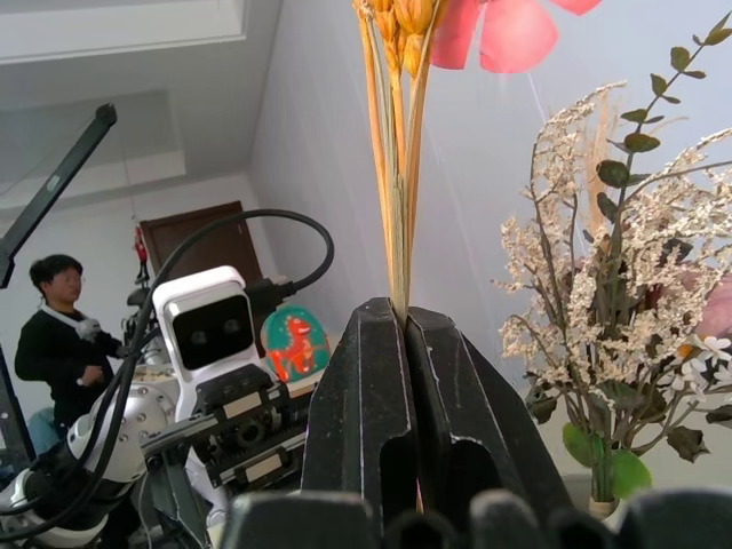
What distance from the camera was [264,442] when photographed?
235 mm

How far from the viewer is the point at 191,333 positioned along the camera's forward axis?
231mm

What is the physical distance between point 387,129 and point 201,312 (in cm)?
17.5

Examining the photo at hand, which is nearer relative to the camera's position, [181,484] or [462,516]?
[462,516]

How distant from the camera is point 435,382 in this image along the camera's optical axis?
6.9 centimetres

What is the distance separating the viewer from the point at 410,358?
7.9 cm

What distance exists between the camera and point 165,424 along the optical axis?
0.294 metres

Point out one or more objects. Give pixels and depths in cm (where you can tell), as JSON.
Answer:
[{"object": "wheat stalks", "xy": [396, 193], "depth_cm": 8.0}, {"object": "person", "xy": [53, 342]}]

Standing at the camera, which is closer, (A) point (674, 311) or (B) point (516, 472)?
(B) point (516, 472)

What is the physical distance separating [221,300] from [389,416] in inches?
7.43

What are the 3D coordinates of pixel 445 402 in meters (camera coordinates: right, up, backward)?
(0.012, -0.018, -0.065)

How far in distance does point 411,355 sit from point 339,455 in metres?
0.025

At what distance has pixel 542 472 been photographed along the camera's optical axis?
6.1 centimetres

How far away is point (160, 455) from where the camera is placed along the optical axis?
0.205 metres

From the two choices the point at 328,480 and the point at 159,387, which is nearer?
the point at 328,480

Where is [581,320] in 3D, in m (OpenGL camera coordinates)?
(0.105, -0.022, -0.214)

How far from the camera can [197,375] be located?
0.791 feet

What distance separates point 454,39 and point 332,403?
0.257ft
